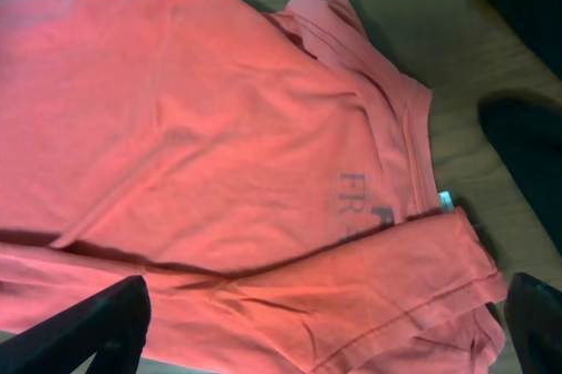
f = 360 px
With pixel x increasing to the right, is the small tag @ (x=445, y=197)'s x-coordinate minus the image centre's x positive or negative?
positive
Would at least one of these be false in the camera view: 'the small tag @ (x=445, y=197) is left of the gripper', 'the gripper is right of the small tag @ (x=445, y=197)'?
yes
